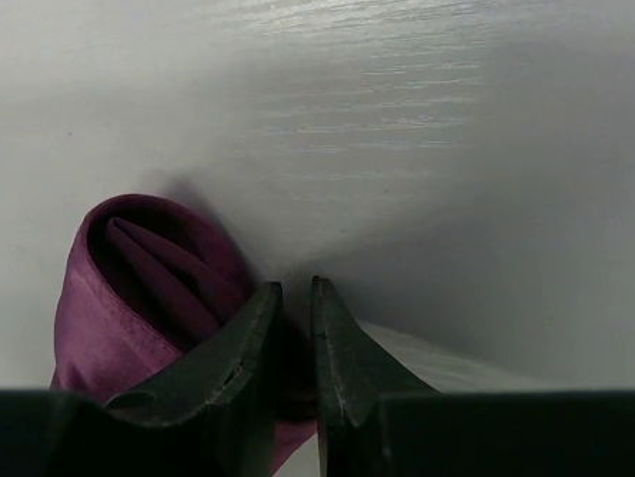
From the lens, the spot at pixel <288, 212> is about 14.2 cm away.
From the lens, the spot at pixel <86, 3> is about 14.1 cm away.
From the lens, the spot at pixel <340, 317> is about 11.5 cm away.
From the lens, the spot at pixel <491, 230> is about 11.9 cm away.
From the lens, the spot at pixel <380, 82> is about 11.5 cm away.
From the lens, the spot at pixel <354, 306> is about 14.7 cm away.
